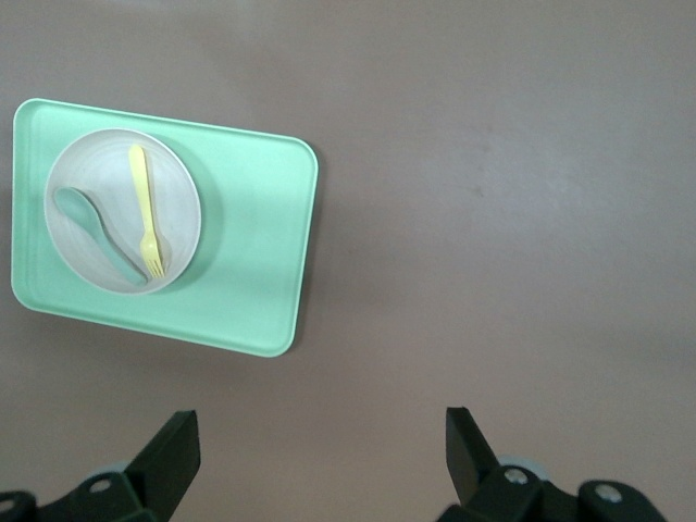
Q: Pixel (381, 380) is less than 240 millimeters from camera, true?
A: No.
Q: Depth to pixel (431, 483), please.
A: Approximately 535 millimeters.
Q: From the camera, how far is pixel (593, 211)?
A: Approximately 463 millimeters.
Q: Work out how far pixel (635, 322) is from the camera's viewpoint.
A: Approximately 476 millimeters.
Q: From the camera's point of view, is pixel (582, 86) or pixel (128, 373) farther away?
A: Pixel (128, 373).
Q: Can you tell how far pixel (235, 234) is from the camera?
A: Approximately 509 millimeters.
